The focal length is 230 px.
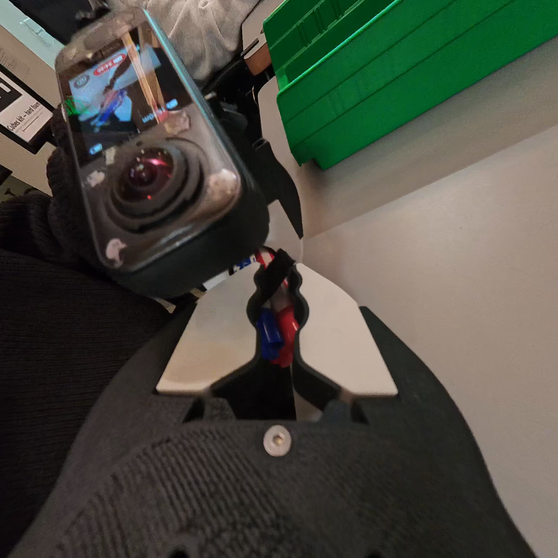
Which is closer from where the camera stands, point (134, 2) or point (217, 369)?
point (217, 369)

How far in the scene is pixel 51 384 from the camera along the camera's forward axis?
0.225 m

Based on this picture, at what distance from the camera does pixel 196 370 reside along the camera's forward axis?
69 mm

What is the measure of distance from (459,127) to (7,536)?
0.489 meters

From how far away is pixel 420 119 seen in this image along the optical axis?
237 mm

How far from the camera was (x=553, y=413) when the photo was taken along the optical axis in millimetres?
119

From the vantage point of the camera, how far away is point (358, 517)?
0.133 feet

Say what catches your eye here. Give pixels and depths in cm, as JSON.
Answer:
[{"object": "black knit sleeve", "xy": [45, 302], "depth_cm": 25.0}, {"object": "grey table", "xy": [438, 271], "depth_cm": 17.4}, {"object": "green plastic bin", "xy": [407, 75], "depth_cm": 20.3}, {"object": "framed sign", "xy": [21, 111], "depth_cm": 64.5}]

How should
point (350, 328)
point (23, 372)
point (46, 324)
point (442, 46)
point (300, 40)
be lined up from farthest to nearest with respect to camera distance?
point (300, 40), point (46, 324), point (23, 372), point (442, 46), point (350, 328)

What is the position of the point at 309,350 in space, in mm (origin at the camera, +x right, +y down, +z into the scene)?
(10, 23, 76)

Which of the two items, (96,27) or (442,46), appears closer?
(96,27)

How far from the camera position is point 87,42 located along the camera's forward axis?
0.295 feet

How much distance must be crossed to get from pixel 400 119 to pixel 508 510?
0.989ft

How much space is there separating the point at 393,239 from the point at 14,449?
36.3 centimetres

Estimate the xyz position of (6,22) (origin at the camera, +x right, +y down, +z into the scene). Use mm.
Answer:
(-2770, -2610, 2380)

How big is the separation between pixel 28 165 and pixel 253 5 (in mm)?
3361

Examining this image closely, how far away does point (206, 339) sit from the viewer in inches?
3.12

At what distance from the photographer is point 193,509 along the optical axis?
0.041 m
